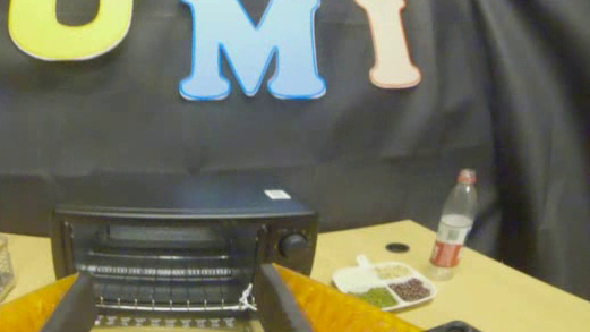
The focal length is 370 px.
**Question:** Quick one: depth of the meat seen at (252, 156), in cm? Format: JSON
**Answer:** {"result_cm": null}

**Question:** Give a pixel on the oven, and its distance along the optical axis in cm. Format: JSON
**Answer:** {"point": [181, 237], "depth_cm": 65.7}

